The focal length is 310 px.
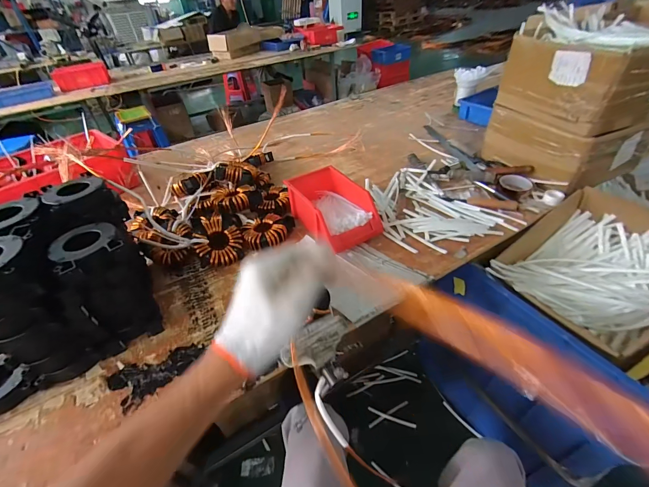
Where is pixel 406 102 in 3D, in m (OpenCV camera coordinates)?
(0.466, -0.800, 1.757)

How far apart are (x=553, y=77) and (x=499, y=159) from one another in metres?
0.292

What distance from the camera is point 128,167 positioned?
108.8 centimetres

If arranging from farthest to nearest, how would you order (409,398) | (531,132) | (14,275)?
(409,398) → (531,132) → (14,275)

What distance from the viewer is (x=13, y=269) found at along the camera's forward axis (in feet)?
1.500

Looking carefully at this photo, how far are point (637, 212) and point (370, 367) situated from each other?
103.0cm

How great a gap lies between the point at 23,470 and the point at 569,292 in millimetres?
1188

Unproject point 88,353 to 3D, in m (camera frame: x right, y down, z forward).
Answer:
(-0.448, 0.208, 0.571)

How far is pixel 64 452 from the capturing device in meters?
0.486

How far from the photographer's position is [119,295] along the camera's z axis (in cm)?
57.0

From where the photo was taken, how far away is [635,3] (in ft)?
4.051

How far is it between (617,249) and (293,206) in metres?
0.903

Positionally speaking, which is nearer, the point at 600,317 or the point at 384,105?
the point at 600,317

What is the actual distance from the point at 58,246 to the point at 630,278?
51.00 inches

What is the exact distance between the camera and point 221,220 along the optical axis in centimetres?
79.3

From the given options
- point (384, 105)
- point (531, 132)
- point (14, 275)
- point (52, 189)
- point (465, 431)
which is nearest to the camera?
point (14, 275)

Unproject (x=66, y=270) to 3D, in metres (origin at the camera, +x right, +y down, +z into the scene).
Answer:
(-0.422, 0.044, 0.494)

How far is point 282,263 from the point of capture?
28.9 cm

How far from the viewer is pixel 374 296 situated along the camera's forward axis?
2.196ft

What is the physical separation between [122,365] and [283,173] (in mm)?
777

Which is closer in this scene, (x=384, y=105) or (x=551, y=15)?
(x=551, y=15)

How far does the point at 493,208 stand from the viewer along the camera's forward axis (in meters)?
0.893

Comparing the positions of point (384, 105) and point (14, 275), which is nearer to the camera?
point (14, 275)
